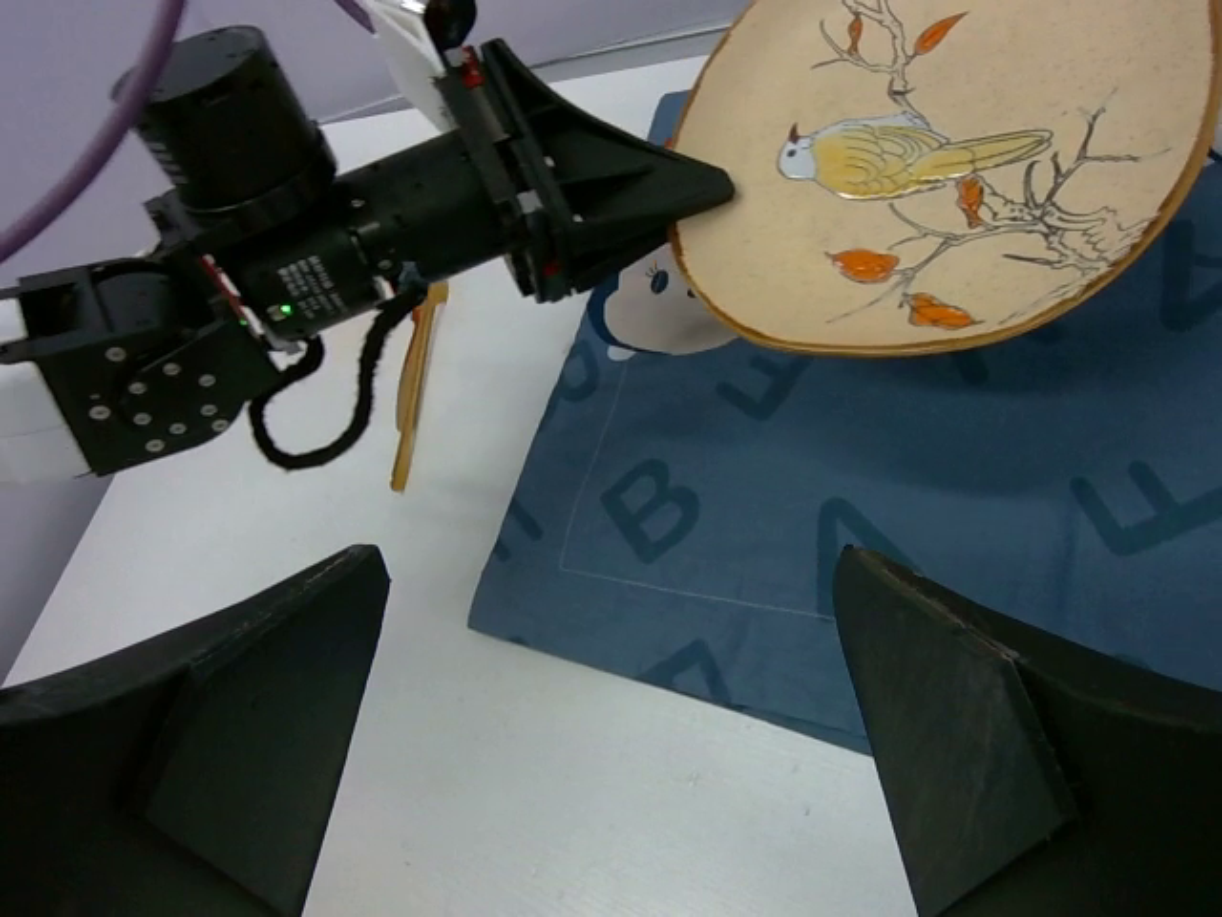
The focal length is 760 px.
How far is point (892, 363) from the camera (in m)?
0.383
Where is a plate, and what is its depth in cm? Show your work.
Location: (951, 167)
Edge pixels: (732, 177), (1194, 177)
Size in the image = 1194 - 732 = 462 px
True size: about 16.5 cm
Depth = focal length * true size / size in the image = 760 * 16.5 / 462 = 27.1 cm
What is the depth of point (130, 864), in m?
0.073
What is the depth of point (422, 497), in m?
0.506
